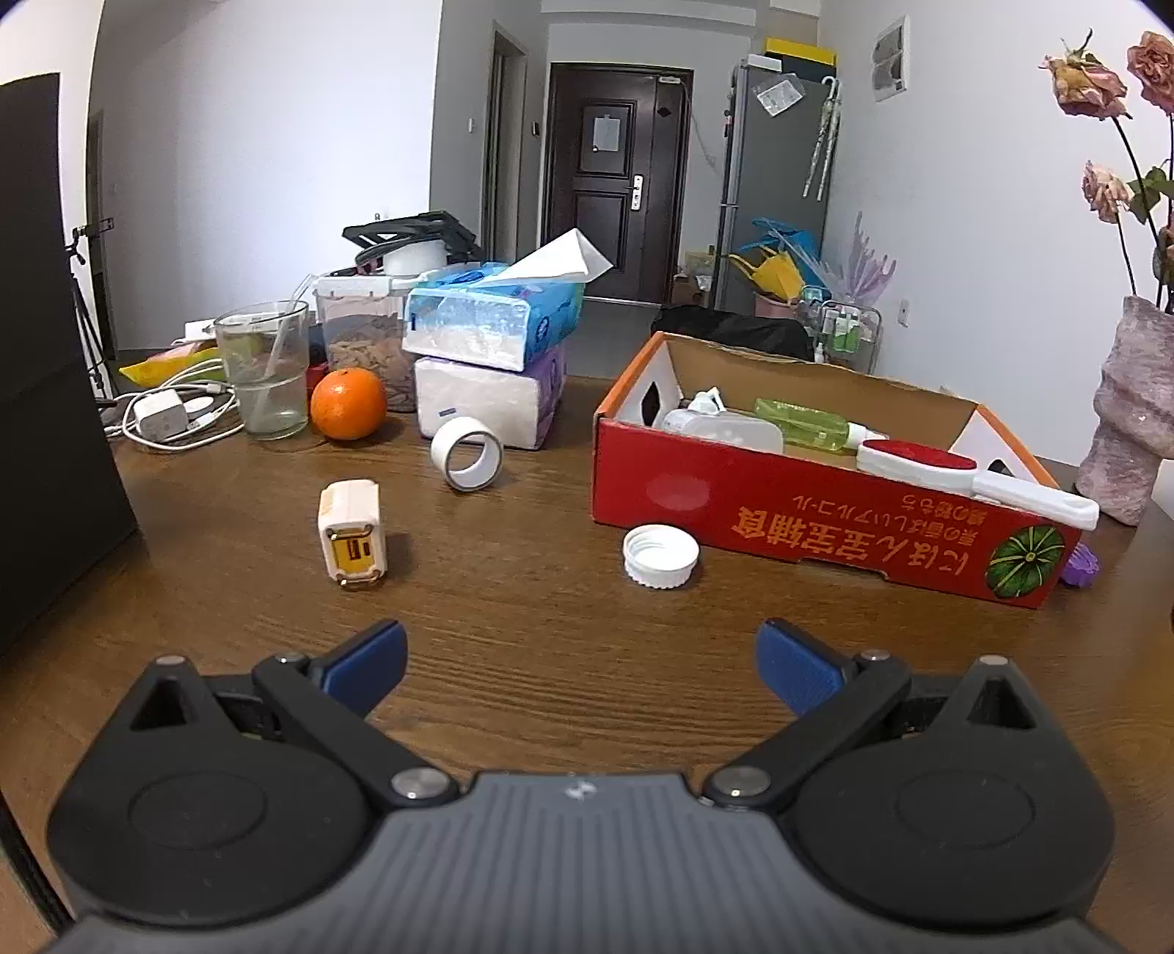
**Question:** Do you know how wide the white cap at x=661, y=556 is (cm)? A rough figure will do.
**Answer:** 4 centimetres

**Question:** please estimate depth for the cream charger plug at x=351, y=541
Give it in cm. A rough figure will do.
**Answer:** 27 centimetres

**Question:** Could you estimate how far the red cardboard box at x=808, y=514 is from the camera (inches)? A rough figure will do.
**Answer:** 12 inches

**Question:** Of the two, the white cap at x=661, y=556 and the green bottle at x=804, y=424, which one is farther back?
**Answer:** The green bottle

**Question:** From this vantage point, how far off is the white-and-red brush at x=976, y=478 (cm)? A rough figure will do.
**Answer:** 31 centimetres

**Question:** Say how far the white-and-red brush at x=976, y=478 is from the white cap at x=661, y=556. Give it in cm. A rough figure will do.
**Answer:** 23 centimetres

